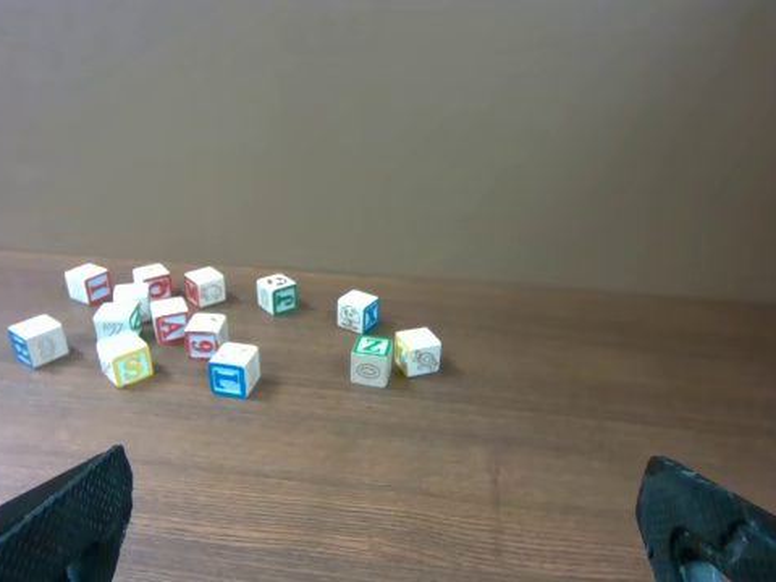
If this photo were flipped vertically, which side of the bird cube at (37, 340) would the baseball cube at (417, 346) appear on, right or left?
right

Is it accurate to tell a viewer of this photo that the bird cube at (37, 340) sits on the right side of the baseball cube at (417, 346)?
no

